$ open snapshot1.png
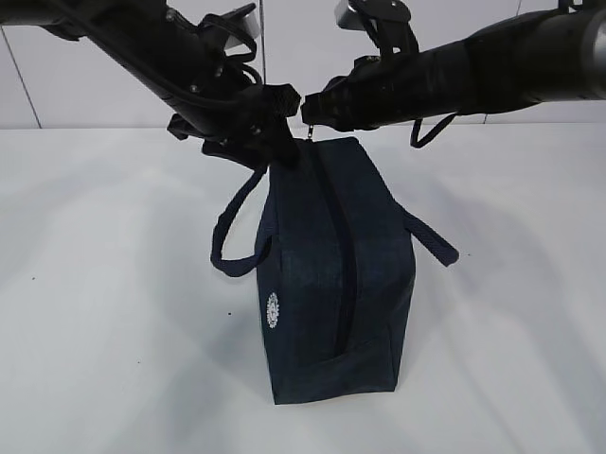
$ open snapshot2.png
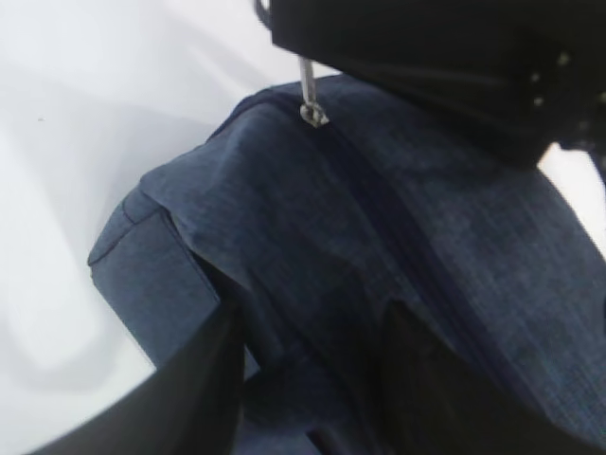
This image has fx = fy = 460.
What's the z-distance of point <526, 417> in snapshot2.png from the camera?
Estimated at 71 mm.
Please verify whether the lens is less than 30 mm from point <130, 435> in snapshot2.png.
No.
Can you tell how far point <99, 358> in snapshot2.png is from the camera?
It's about 241 mm away.
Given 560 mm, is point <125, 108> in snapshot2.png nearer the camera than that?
Yes.
